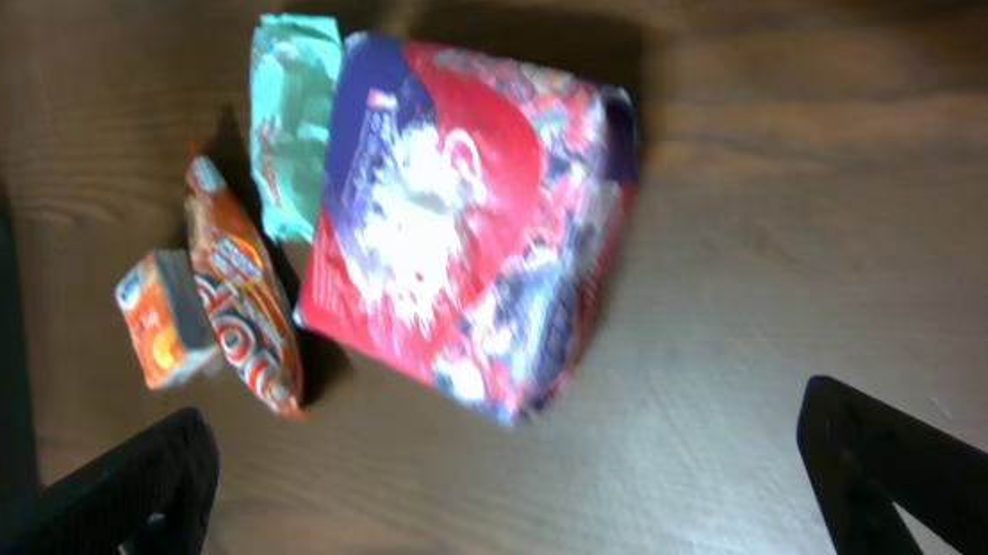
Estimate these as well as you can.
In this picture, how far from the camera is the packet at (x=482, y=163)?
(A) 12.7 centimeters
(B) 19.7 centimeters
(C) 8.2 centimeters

(B) 19.7 centimeters

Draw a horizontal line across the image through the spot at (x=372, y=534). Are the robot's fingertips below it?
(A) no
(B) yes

(A) no

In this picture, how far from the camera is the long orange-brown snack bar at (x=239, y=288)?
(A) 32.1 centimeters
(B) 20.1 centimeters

(A) 32.1 centimeters

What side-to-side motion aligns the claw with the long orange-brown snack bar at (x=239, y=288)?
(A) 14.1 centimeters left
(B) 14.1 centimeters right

(A) 14.1 centimeters left

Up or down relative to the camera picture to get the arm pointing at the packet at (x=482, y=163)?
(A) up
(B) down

(A) up

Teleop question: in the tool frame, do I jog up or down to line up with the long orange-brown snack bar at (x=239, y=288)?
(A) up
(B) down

(B) down

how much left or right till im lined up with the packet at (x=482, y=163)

0.3 centimeters left

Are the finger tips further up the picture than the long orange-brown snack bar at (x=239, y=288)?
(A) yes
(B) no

(B) no

